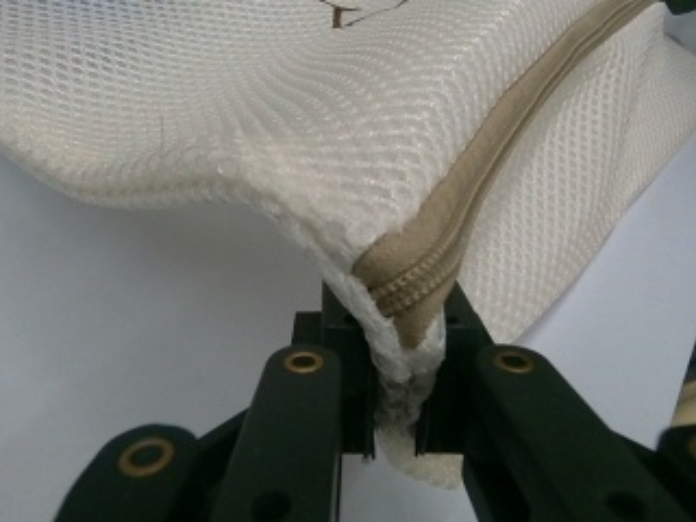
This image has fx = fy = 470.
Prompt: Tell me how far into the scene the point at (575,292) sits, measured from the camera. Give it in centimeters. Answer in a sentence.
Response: The z-distance from the camera to the point at (575,292) is 18.1 cm.

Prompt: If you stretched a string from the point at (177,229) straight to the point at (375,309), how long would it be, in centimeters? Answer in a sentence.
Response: A straight line from the point at (177,229) to the point at (375,309) would be 10.2 cm long.

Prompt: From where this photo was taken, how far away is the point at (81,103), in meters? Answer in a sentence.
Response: From the lens, the point at (81,103) is about 0.133 m away.

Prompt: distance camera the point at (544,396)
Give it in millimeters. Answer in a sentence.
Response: The point at (544,396) is at a depth of 61 mm.

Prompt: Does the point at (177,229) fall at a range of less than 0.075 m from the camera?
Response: No.

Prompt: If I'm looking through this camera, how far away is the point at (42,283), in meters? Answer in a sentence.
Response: The point at (42,283) appears at a camera distance of 0.138 m.

